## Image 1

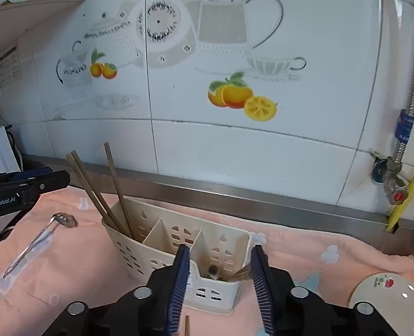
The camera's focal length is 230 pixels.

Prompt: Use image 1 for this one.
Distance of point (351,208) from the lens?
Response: 12.9 inches

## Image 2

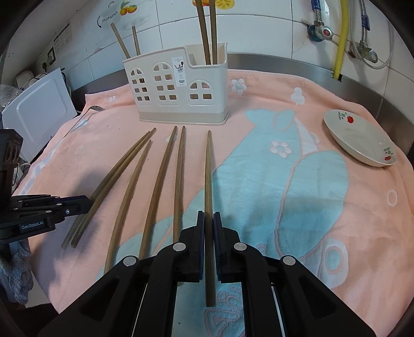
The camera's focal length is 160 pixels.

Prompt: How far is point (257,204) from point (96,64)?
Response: 25.9 inches

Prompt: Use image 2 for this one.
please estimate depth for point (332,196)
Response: 5.8 inches

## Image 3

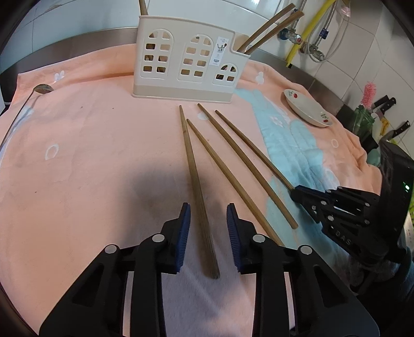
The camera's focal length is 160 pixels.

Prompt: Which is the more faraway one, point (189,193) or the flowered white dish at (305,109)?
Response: the flowered white dish at (305,109)

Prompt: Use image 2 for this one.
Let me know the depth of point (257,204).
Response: 6.1 inches

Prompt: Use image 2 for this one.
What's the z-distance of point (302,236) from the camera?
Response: 4.9 inches

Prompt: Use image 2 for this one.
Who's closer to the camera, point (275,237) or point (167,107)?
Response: point (275,237)

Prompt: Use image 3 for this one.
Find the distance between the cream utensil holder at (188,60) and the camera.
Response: 8.0 inches

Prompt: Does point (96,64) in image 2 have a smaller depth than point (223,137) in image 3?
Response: no

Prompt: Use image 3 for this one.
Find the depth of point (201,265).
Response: 4.6 inches

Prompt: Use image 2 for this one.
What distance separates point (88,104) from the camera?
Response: 17.7 inches

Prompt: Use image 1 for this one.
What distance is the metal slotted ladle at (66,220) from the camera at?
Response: 17.0 inches

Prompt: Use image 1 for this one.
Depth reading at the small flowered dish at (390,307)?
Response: 9.4 inches

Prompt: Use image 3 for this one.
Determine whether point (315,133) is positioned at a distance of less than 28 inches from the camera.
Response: yes

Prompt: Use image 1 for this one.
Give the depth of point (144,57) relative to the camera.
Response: 12.2 inches

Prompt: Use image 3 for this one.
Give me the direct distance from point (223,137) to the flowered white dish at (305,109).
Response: 15.6 inches

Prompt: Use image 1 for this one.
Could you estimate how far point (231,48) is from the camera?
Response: 10.7 inches

